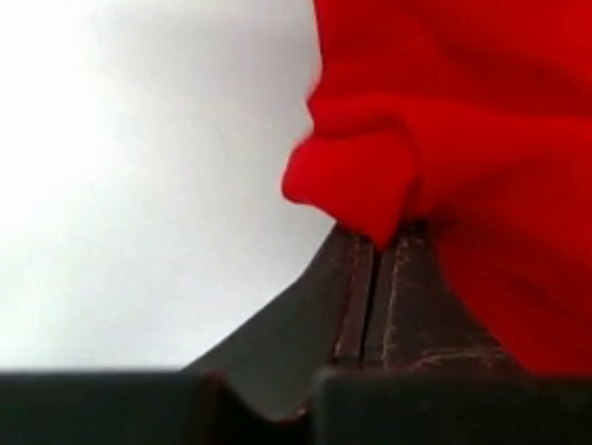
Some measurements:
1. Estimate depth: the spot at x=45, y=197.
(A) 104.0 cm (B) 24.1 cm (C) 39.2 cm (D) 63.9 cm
(B)
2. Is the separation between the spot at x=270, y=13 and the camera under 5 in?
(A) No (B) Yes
(A)
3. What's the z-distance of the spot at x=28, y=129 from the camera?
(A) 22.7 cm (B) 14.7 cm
(A)
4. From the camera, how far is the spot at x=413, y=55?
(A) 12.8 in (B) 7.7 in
(B)
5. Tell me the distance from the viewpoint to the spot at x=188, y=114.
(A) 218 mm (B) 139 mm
(A)
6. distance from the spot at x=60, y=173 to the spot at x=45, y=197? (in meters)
0.010 m
